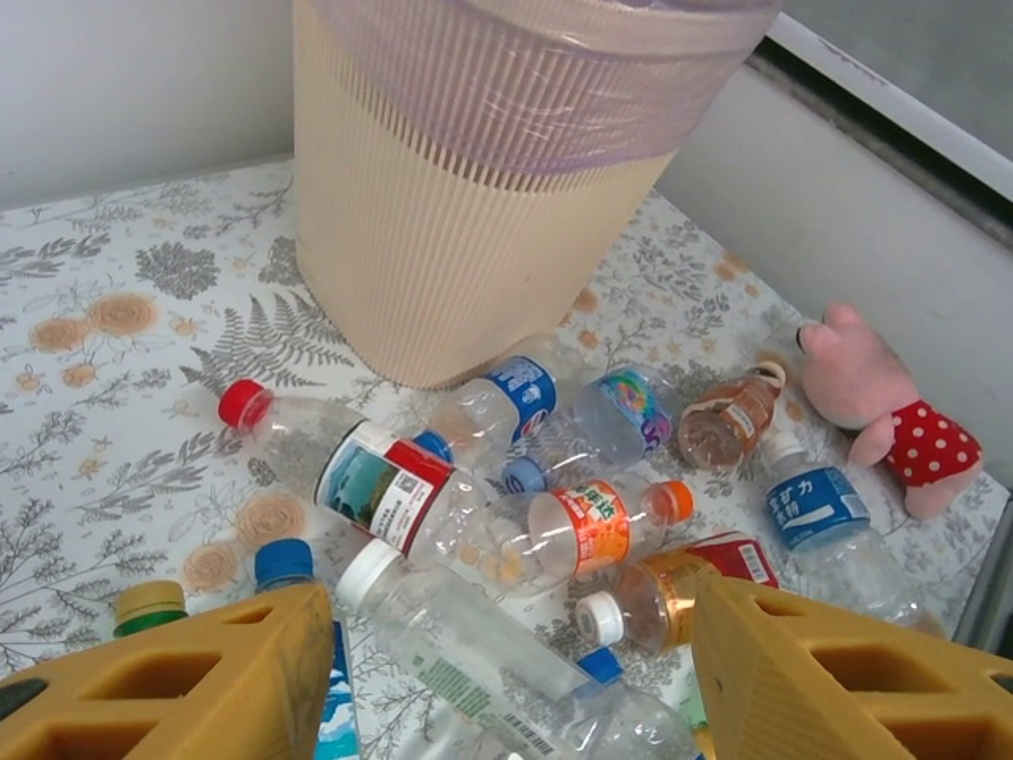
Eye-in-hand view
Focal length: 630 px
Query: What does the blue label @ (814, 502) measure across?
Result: approximately 43mm
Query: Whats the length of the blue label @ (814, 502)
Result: approximately 62mm
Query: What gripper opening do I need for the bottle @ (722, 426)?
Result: approximately 57mm
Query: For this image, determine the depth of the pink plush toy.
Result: approximately 566mm
